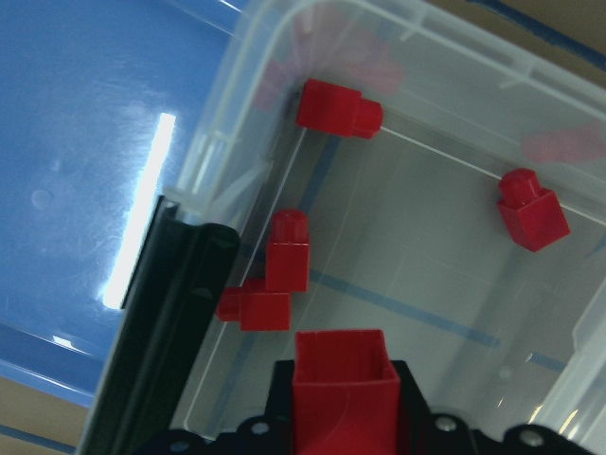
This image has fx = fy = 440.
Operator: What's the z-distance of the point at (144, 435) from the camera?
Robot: 0.183 metres
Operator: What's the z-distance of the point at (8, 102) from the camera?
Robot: 0.302 metres
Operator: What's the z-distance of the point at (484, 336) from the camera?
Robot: 0.351 metres
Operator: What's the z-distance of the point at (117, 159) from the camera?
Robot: 0.316 metres
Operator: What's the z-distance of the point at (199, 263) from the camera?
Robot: 0.166 metres
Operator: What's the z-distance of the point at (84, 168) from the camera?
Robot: 0.317 metres
